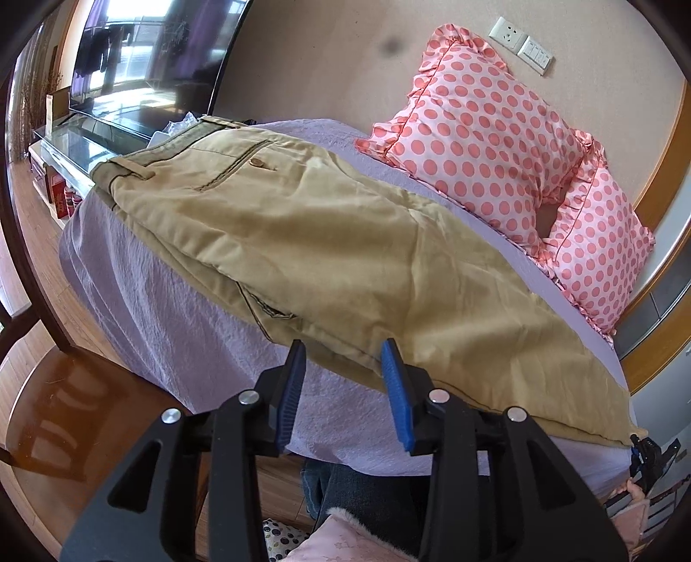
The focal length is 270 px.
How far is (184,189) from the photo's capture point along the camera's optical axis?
0.145 meters

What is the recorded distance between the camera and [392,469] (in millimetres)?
253

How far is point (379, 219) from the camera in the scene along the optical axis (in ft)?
0.673

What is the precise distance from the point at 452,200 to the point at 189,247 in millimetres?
475

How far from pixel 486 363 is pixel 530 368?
0.087m

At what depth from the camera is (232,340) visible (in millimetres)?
178

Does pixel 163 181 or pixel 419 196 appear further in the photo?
pixel 419 196

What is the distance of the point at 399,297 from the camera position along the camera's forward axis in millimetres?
169

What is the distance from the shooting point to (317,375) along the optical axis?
0.537 feet

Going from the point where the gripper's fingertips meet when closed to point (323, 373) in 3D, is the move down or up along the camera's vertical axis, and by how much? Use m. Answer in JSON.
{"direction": "down", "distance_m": 0.023}

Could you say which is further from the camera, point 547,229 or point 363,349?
point 547,229

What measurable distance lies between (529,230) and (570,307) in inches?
8.60

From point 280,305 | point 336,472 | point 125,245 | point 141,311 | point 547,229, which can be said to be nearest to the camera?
point 280,305

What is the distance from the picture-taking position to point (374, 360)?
0.429 ft

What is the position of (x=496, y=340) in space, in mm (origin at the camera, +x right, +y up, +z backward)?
(135, -52, -204)

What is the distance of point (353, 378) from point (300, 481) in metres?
0.774

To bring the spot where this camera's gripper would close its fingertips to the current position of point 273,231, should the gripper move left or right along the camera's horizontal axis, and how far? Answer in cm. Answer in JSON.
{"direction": "left", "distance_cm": 4.1}

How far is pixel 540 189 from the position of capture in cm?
49.4

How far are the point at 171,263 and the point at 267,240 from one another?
6.0cm

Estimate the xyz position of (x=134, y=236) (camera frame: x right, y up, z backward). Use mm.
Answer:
(-150, 33, -144)

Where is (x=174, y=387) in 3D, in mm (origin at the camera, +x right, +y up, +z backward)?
(-190, -117, -235)

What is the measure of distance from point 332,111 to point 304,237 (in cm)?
63.6

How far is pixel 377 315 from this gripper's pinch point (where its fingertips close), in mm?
27

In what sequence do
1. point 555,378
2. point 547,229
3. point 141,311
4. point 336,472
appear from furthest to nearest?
point 547,229 > point 336,472 > point 555,378 > point 141,311

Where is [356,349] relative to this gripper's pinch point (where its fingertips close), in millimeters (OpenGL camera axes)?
(6, 1, 1)

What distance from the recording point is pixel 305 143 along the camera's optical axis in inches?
10.50
